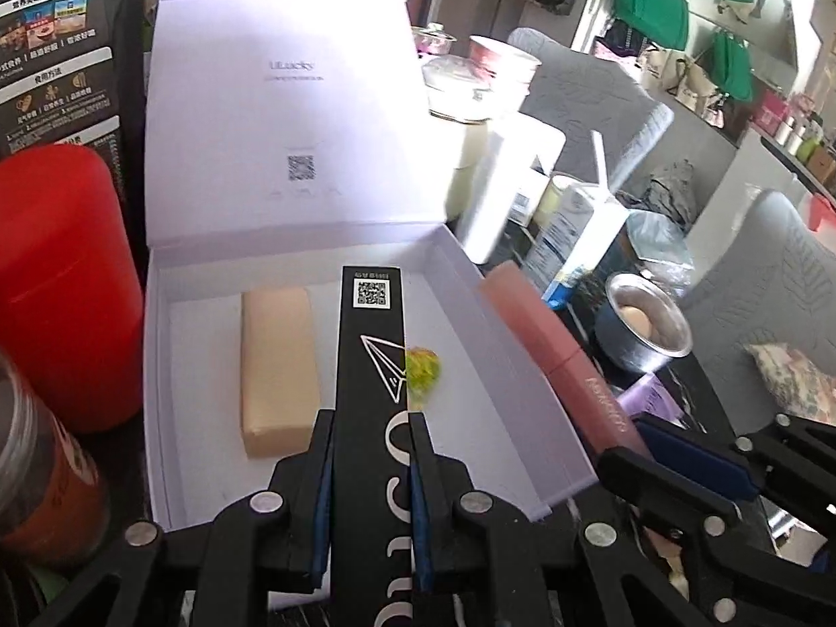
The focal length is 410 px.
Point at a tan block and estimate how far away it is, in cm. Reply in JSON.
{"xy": [277, 366], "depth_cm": 22.7}
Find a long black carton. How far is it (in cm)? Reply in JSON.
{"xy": [371, 399], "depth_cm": 10.5}
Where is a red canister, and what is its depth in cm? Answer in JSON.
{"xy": [39, 292], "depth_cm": 13.1}
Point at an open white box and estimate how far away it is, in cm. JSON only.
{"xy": [166, 399], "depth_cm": 22.5}
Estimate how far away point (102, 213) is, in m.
0.16
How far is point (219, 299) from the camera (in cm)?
29.9
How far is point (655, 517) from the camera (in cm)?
9.0
